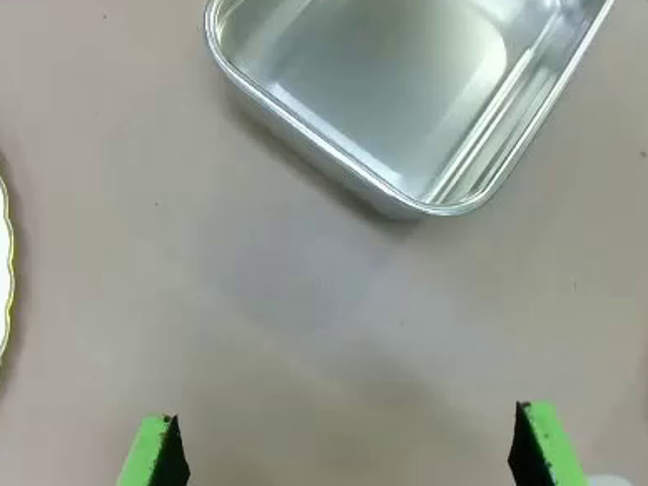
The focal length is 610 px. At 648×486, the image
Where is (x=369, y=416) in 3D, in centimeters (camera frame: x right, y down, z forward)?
(2.0, 7.4, 24.9)

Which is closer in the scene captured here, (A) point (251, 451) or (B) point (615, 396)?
(A) point (251, 451)

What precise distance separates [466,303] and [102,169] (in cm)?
17.0

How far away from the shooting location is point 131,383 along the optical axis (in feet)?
0.776

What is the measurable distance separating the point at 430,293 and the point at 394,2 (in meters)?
0.141

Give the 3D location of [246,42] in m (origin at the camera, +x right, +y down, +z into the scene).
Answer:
(-0.034, -0.088, 0.254)

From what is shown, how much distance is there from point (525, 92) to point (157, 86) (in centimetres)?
16.9

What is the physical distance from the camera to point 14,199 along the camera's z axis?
0.240 metres

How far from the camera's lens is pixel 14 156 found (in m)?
0.243

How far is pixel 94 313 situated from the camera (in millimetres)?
238

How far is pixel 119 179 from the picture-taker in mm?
248

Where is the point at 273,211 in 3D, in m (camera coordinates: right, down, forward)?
(-0.022, -0.014, 0.256)

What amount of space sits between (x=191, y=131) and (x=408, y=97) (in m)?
0.099

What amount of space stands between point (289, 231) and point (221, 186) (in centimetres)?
3.5

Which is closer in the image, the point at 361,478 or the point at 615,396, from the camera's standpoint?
the point at 361,478

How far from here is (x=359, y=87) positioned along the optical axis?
0.268 m

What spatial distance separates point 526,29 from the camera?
0.936 ft

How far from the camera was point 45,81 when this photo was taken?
0.250 metres

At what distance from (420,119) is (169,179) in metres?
0.115

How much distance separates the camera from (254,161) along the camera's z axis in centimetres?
25.8
